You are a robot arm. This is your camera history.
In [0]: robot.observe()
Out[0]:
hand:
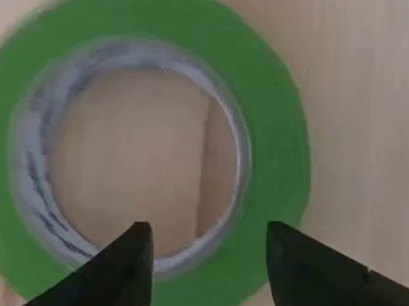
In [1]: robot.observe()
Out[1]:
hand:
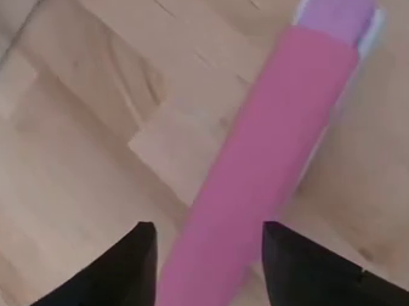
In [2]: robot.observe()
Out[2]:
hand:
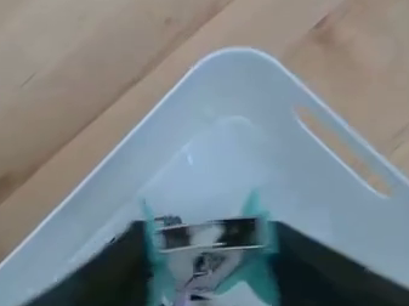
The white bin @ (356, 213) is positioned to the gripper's right.
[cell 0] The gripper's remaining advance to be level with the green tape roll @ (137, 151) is 0.05 meters.
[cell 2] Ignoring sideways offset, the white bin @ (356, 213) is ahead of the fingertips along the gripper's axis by 0.10 meters.
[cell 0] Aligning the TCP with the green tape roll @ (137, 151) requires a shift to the left.
